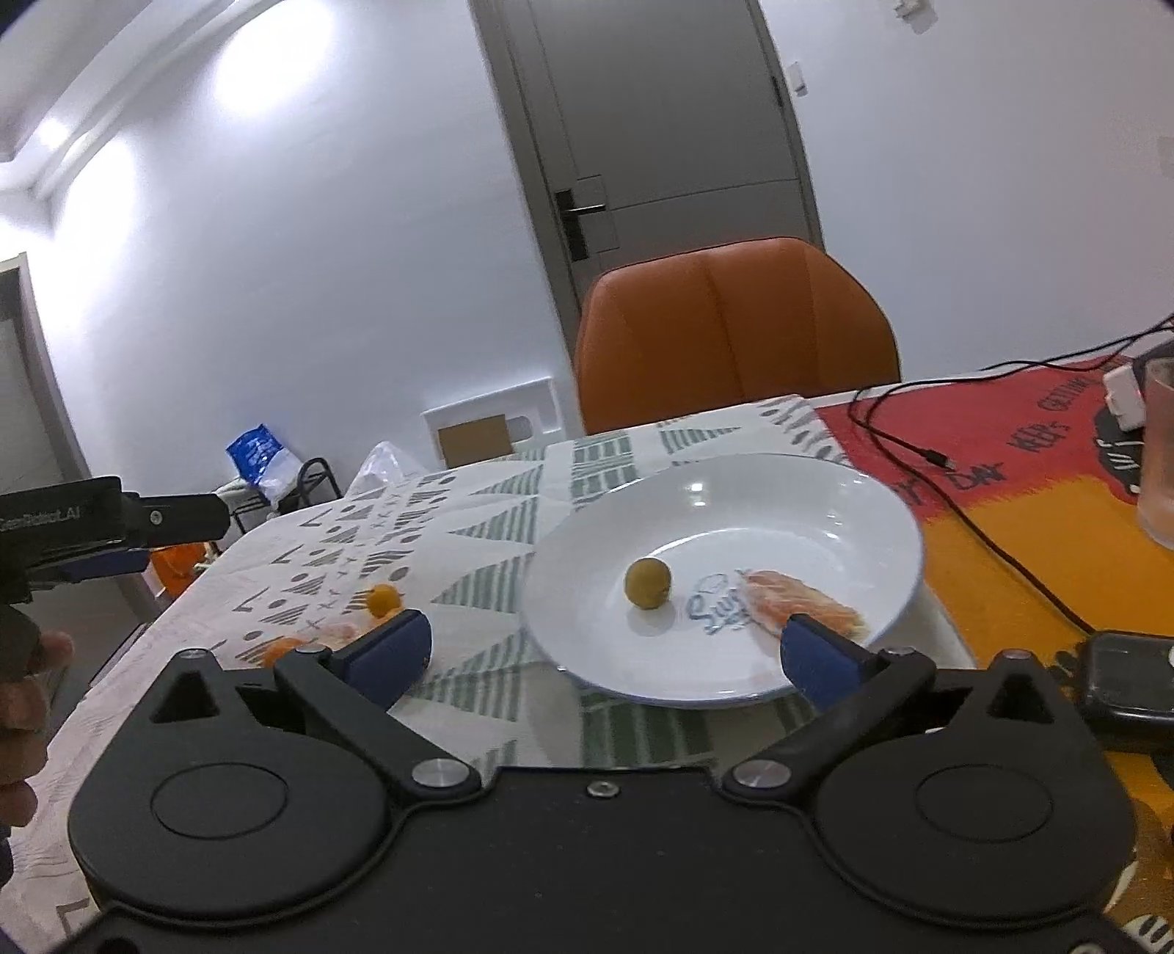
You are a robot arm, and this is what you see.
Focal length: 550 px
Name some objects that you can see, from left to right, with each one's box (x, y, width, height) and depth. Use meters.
1. black electronic device: [60, 617, 1081, 337], 0.044 m
2. blue plastic bag: [227, 424, 75, 80], 1.746 m
3. small orange fruit: [365, 583, 38, 36], 0.348 m
4. gray door: [478, 0, 340, 301], 1.425 m
5. white plate: [521, 454, 402, 253], 0.290 m
6. brown leather chair: [575, 238, 325, 196], 0.775 m
7. green round fruit: [624, 558, 47, 52], 0.287 m

